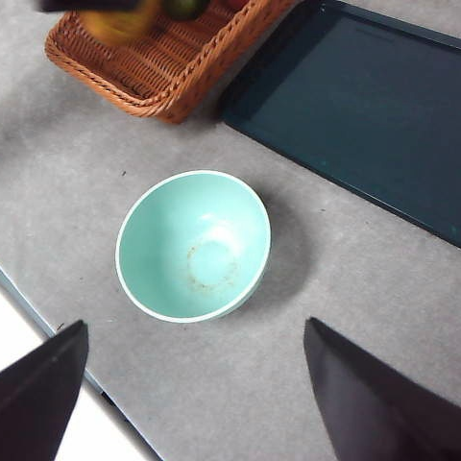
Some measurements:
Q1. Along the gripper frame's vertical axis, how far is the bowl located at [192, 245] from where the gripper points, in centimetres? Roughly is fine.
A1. down: 8 centimetres

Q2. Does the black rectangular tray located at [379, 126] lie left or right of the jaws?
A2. right

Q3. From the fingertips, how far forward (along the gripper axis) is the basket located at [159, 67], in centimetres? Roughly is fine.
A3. 38 centimetres

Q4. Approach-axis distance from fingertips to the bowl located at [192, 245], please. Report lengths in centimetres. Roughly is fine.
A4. 24 centimetres

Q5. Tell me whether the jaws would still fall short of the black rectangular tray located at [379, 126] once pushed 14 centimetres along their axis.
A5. yes

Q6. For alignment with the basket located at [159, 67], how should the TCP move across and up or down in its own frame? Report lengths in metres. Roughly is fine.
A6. left: 0.04 metres, up: 0.07 metres

